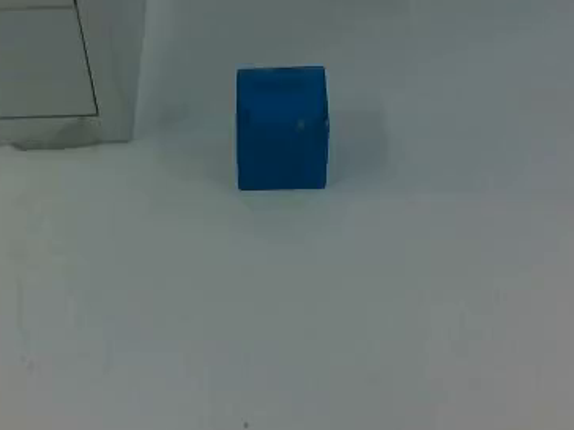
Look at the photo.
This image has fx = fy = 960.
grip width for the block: 5 centimeters
